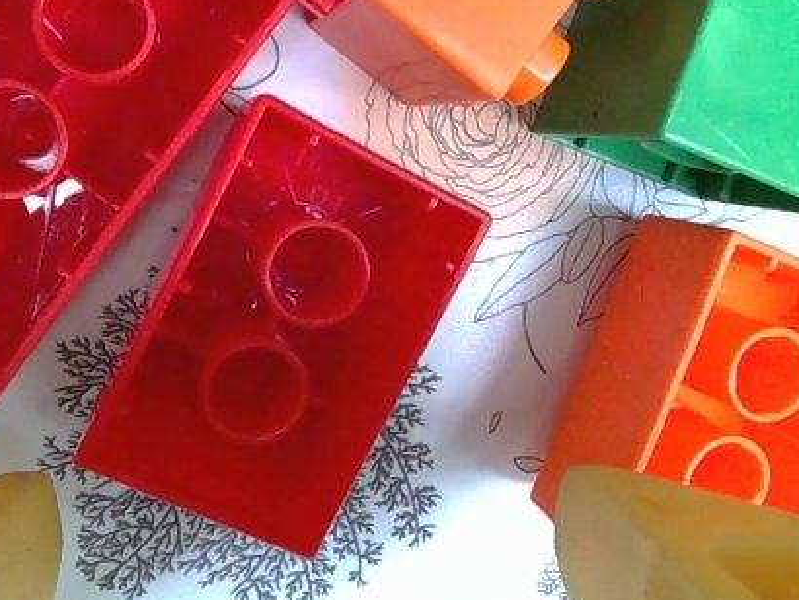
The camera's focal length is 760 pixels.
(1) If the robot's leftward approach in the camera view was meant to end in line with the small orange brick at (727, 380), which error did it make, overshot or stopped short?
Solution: Overshot
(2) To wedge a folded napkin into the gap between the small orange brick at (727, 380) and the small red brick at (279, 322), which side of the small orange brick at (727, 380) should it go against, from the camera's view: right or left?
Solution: Left
